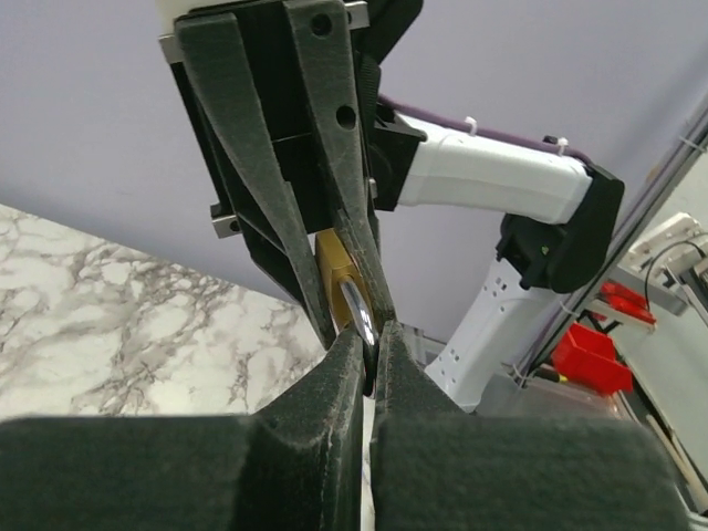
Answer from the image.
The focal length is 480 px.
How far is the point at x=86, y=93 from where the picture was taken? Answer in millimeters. About 739 millimeters from the camera.
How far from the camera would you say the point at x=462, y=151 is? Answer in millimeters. 335 millimeters from the camera.
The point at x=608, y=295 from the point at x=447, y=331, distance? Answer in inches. Roughly 30.1 inches.
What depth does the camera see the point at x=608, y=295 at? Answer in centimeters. I'd say 140.6 centimeters.
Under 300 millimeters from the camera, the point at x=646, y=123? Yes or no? no
